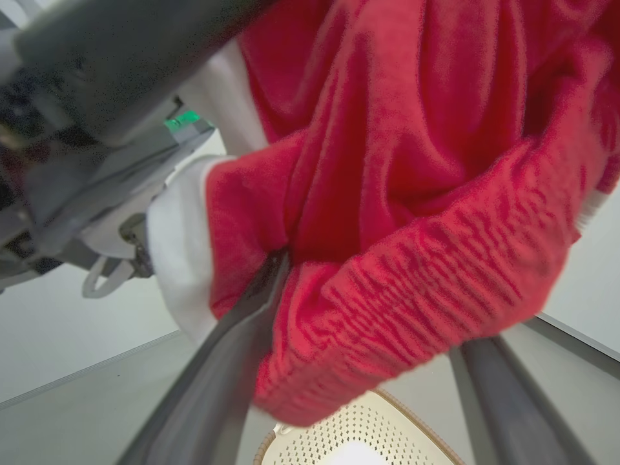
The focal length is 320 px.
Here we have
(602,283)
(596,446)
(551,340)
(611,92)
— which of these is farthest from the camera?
(551,340)

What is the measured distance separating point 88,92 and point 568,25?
10.3cm

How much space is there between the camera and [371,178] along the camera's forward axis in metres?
0.075

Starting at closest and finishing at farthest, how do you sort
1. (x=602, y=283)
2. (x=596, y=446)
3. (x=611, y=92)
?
(x=611, y=92) < (x=596, y=446) < (x=602, y=283)

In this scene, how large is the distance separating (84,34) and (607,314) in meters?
0.867

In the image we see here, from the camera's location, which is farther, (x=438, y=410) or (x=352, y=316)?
(x=438, y=410)

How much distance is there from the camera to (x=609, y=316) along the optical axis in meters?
0.580

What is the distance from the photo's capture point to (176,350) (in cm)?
67.6

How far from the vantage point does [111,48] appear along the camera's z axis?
0.068 meters

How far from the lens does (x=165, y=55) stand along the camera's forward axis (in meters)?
0.069

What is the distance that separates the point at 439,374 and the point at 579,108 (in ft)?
2.403

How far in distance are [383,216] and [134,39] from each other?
0.215 feet

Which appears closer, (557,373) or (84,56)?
(84,56)

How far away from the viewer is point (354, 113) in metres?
0.075

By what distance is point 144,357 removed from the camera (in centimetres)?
67.8

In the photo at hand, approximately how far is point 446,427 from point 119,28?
2.324ft

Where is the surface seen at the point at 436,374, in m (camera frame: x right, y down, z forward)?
(0.278, 0.314, 0.668)

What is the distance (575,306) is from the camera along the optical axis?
63.3cm

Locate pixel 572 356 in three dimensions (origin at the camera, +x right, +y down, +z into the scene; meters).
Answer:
(0.622, 0.297, 0.677)

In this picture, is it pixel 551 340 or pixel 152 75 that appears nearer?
pixel 152 75

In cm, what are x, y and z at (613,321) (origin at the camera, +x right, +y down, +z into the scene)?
(62.7, 18.5, 57.6)

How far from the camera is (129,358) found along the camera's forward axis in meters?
0.675

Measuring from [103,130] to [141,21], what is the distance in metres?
0.027
